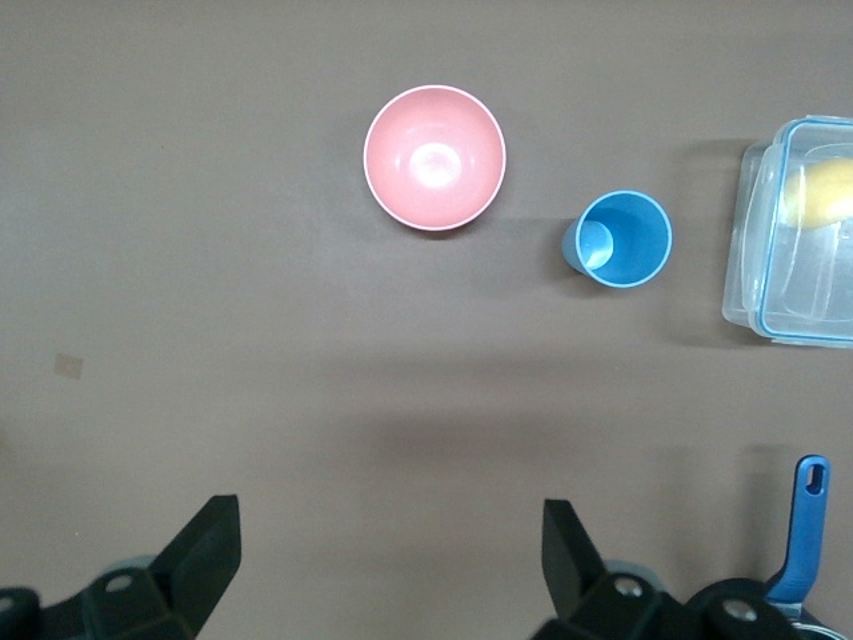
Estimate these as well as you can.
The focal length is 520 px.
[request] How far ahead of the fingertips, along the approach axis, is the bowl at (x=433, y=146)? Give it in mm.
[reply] About 389 mm, forward only.
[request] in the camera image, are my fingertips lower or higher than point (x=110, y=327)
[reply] In the camera image, the fingertips appear lower than point (x=110, y=327).
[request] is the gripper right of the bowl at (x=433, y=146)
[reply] No.
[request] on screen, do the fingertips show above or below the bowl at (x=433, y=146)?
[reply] The fingertips appear below the bowl at (x=433, y=146) in the image.
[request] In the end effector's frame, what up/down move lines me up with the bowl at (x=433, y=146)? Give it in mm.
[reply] Shift 197 mm up.
